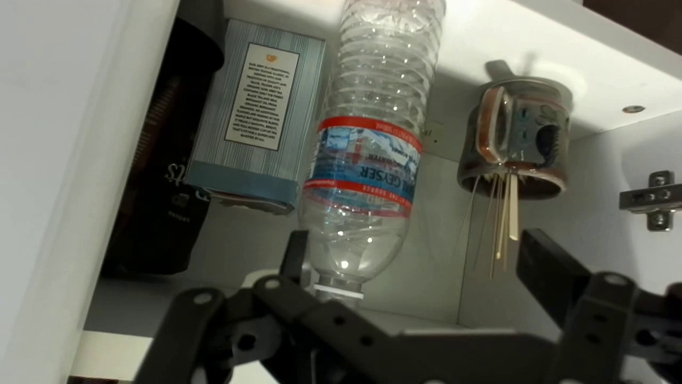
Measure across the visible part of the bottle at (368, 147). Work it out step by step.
Real size ≈ 5.6 cm
Opposite edges: (317, 138), (419, 156)
Size in pixels = √((419 - 317)² + (156 - 138)²) = 104 px
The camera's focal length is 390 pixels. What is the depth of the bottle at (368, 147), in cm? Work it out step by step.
Distance from the camera = focal length · real size / size in pixels = 390 · 5.6 / 104 = 21.0 cm
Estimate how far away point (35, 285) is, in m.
0.128
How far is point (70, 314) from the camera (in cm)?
13.6
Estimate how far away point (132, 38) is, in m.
0.144
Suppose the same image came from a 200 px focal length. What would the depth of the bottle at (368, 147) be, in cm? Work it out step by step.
Distance from the camera = focal length · real size / size in pixels = 200 · 5.6 / 104 = 10.8 cm
